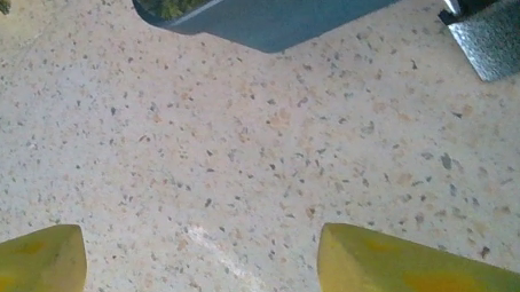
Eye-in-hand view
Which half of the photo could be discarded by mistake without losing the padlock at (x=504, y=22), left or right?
left

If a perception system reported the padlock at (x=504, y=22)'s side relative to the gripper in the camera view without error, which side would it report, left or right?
right

